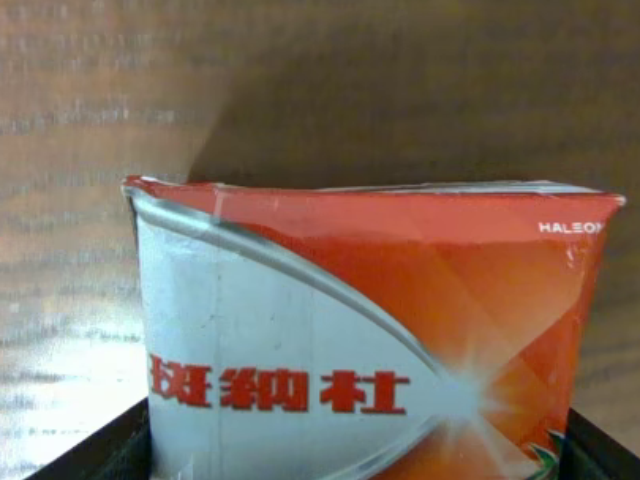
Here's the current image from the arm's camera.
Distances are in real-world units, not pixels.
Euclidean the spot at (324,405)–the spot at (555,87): 7 cm
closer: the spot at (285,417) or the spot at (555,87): The spot at (285,417)
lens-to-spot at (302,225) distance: 7 cm
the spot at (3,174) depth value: 10 cm
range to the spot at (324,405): 7 cm
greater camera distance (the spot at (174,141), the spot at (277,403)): The spot at (174,141)
